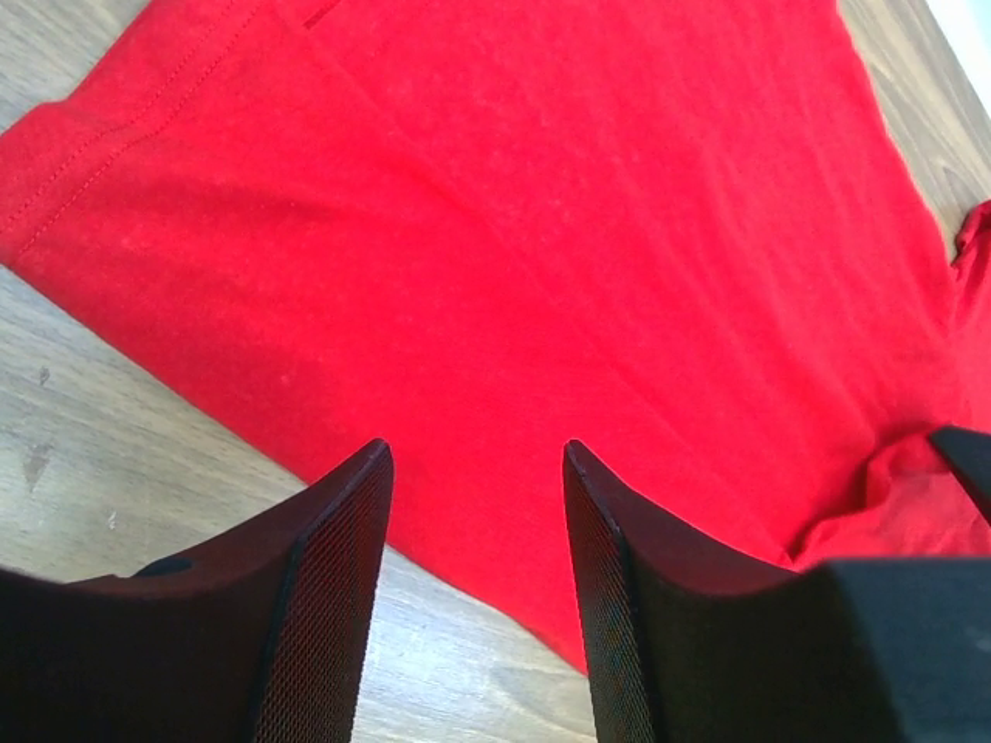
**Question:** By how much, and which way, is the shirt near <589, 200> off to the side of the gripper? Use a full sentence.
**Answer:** The sideways correction needed to align the end effector with the shirt near <589, 200> is 4 centimeters to the right.

